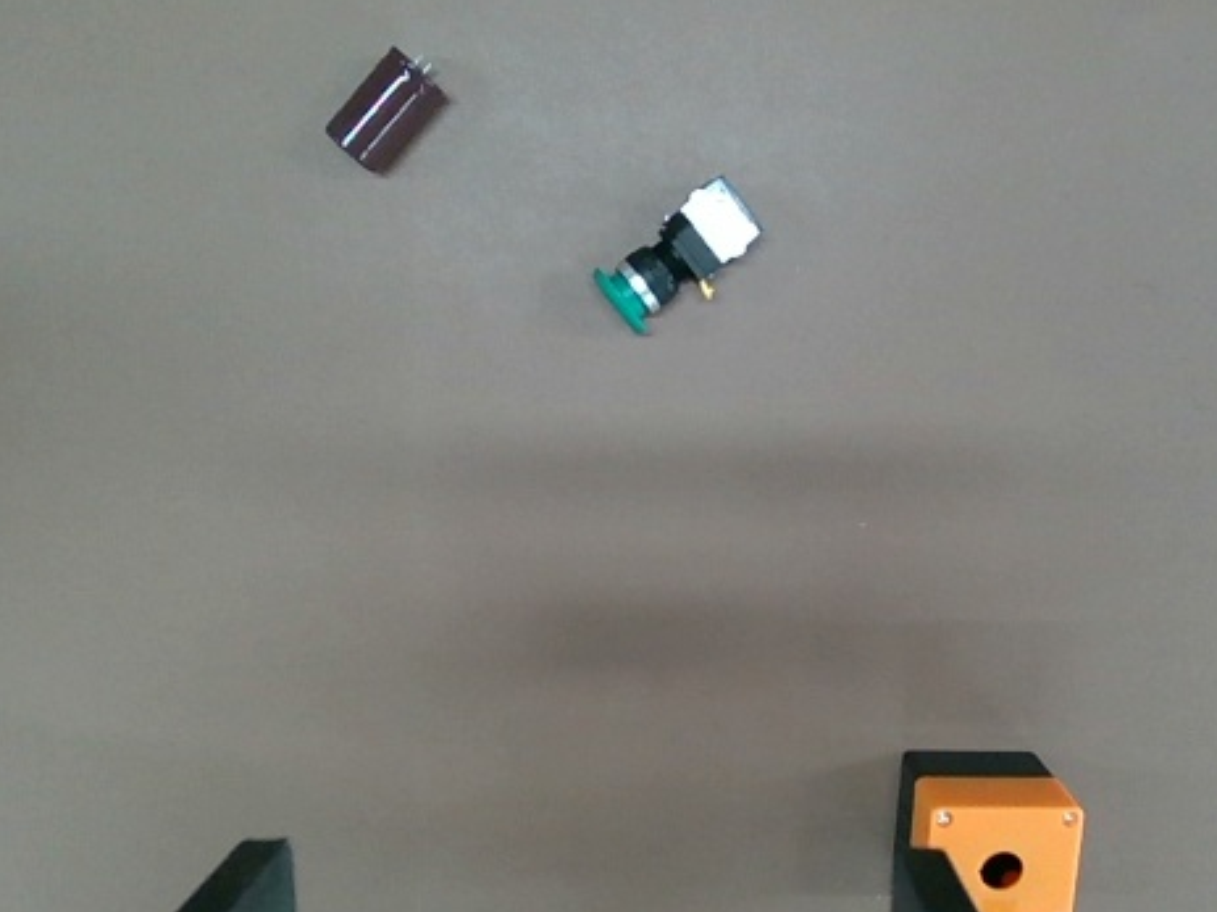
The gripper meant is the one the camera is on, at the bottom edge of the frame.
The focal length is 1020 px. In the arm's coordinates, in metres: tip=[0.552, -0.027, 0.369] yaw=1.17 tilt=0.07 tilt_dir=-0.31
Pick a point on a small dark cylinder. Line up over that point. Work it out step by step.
Small dark cylinder: at (395, 101)
Going straight down, the gripper lands at: (636, 484)
Gap right in the image ≈ -0.107 m
Gap up in the image ≈ 0.186 m
Image right, in the arm's axes = (cos(yaw), sin(yaw)) = (cos(1.17), sin(1.17)) = (0.390, 0.921)
Image up, in the arm's axes = (-sin(yaw), cos(yaw)) = (-0.921, 0.390)
Move = gap right × image right + gap up × image up = -0.107 × (0.390, 0.921) + 0.186 × (-0.921, 0.390) = (-0.213, -0.026) m
Target = tip + move = (0.552, -0.027) + (-0.213, -0.026) = (0.339, -0.053) m
Length of the move = √((-0.213)² + (-0.026)²) = 0.215 m
Lined up before the move (within 0.02 m)? 0.215 ≥ 0.02, so no
